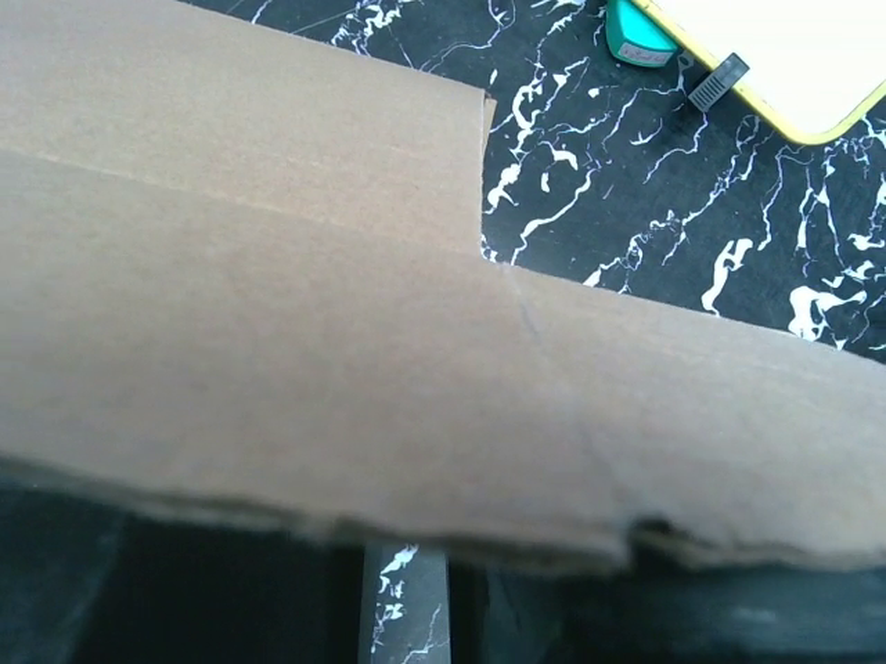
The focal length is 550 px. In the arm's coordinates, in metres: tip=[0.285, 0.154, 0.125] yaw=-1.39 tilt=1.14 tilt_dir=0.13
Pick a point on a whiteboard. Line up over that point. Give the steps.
Whiteboard: pixel (813, 54)
Where the gripper would land: (395, 433)
Offset right in the image ≈ 0.215 m
Offset up in the image ≈ 0.193 m
Image right, in the arm's axes = (cos(yaw), sin(yaw)) = (cos(-1.39), sin(-1.39)) = (0.180, -0.984)
Image up, in the arm's axes = (-sin(yaw), cos(yaw)) = (0.984, 0.180)
Move = offset right * image right + offset up * image up = 0.215 * (0.180, -0.984) + 0.193 * (0.984, 0.180) = (0.229, -0.177) m
Target = tip + move = (0.285, 0.154) + (0.229, -0.177) = (0.514, -0.023) m
Length of the move = sqrt(0.229^2 + (-0.177)^2) = 0.289 m
Lined up to begin with (within 0.02 m)? 0.289 >= 0.02, so no
